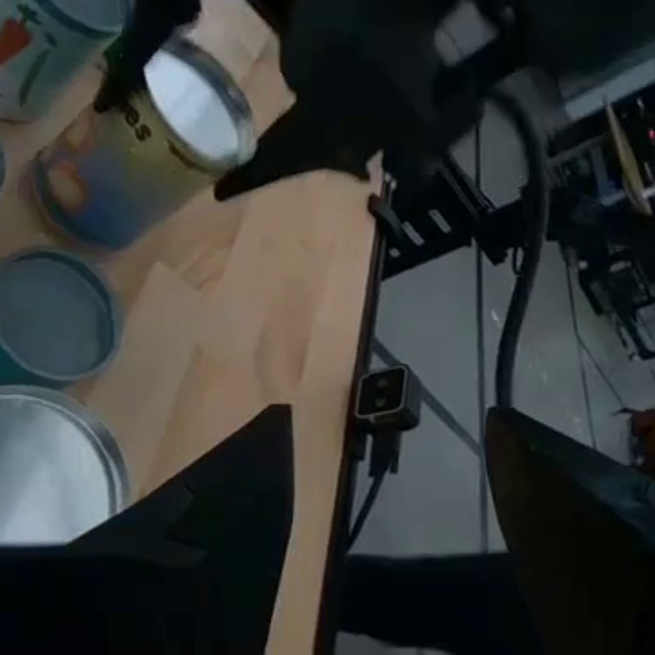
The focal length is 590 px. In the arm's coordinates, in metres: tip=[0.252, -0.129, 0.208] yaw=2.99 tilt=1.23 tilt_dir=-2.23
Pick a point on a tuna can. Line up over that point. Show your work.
Tuna can: pixel (6, 473)
Spot straight below the gripper: (35, 545)
Offset right in the picture: about -0.015 m
Offset up in the picture: about 0.017 m
Picture right, in the arm's axes = (cos(yaw), sin(yaw)) = (cos(2.99), sin(2.99)) = (-0.989, 0.151)
Picture up, in the arm's axes = (-sin(yaw), cos(yaw)) = (-0.151, -0.989)
Move = offset right * picture right + offset up * picture up = -0.015 * (-0.989, 0.151) + 0.017 * (-0.151, -0.989) = (0.012, -0.019) m
New position = tip + move = (0.252, -0.129) + (0.012, -0.019) = (0.264, -0.148) m
Distance to move = sqrt(0.012^2 + (-0.019)^2) = 0.022 m
Lined up before moving (within 0.02 m)? 0.022 >= 0.02, so no
